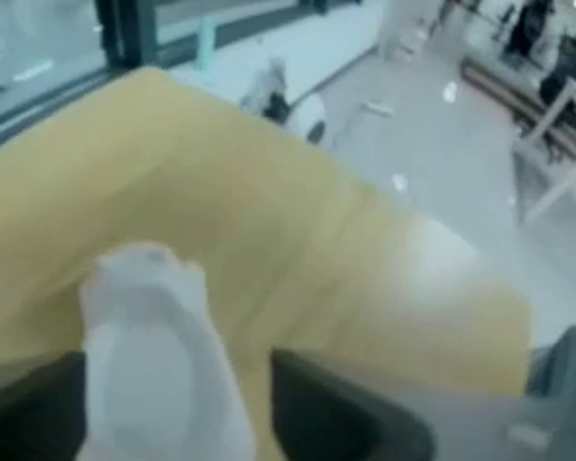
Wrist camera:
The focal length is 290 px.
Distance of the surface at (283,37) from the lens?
1.420 meters.
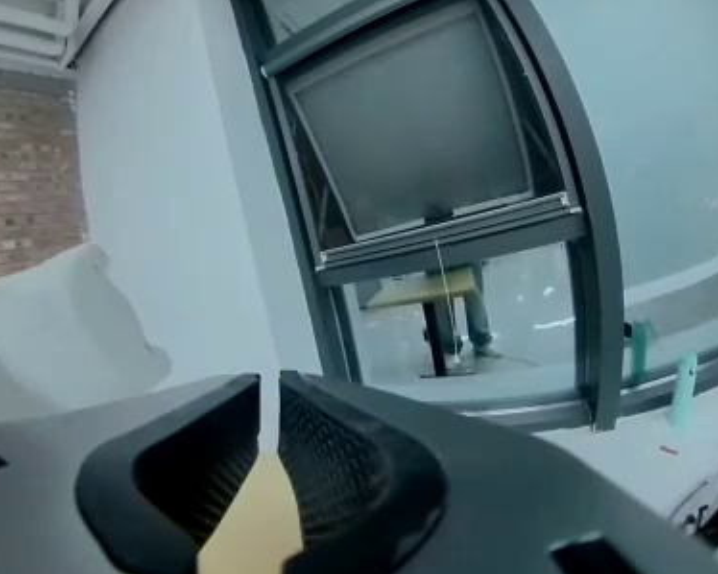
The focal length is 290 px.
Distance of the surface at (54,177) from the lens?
0.777 meters.
